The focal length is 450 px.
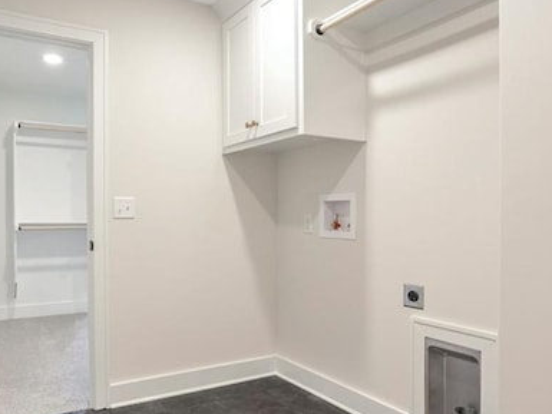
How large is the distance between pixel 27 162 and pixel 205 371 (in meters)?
3.15

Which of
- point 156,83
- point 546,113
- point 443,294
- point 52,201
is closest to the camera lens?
point 546,113

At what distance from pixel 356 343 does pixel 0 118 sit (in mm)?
4072

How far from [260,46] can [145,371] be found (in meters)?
1.91

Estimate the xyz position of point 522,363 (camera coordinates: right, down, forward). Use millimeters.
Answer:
(463, 297, 908)

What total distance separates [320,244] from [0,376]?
7.32ft

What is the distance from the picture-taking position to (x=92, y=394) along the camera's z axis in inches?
92.9

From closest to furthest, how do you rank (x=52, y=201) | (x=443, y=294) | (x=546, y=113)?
(x=546, y=113)
(x=443, y=294)
(x=52, y=201)

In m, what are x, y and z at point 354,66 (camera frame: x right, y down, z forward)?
(0.39, -0.71, 2.34)

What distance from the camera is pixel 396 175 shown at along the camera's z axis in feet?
7.27

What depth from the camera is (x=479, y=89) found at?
1892 millimetres

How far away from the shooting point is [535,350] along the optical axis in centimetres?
89

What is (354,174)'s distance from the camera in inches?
95.3

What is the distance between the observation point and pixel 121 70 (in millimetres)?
2453

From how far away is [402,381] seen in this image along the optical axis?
217 centimetres

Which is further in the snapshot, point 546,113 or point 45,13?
point 45,13

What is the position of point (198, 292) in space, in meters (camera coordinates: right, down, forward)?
(-0.47, 0.52, 2.69)

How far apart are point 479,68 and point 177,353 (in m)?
2.10

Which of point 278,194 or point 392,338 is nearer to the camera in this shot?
point 392,338

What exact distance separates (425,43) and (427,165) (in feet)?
1.80

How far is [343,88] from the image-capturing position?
2.29 m

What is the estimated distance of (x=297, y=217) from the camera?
111 inches

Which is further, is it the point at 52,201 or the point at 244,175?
the point at 52,201
